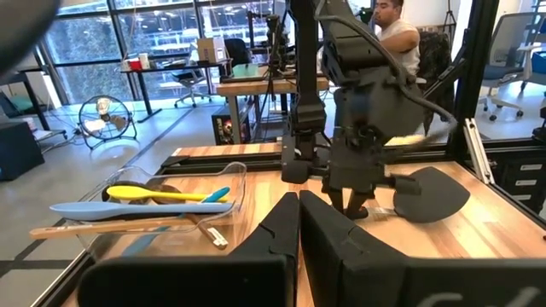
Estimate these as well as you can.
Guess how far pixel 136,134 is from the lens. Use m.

3.65 m

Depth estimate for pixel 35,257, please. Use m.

1.67 m

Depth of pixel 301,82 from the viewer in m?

0.60 m

